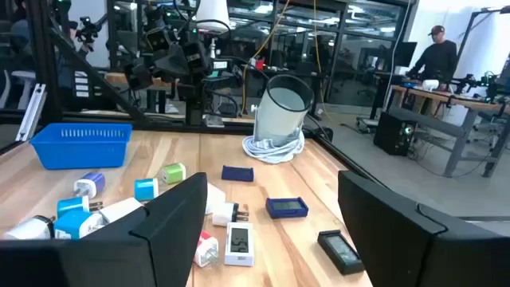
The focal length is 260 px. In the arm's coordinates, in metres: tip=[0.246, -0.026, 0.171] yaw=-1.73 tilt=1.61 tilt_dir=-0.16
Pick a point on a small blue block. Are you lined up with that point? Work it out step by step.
Small blue block: pixel (234, 174)
Going straight down, the gripper lands: below the picture
Error right in the picture: about -0.032 m
Error up in the picture: about 0.364 m
Picture right, in the arm's axes = (cos(yaw), sin(yaw)) = (cos(-1.73), sin(-1.73)) = (-0.159, -0.987)
Picture up, in the arm's axes = (-sin(yaw), cos(yaw)) = (0.987, -0.159)
Move = error right * picture right + error up * picture up = -0.032 * (-0.159, -0.987) + 0.364 * (0.987, -0.159) = (0.364, -0.026) m
Goal = tip + move = (0.246, -0.026) + (0.364, -0.026) = (0.610, -0.052) m
Distance to move = sqrt(0.364^2 + (-0.026)^2) = 0.365 m
Lined up (within 0.02 m)? 0.365 >= 0.02, so no
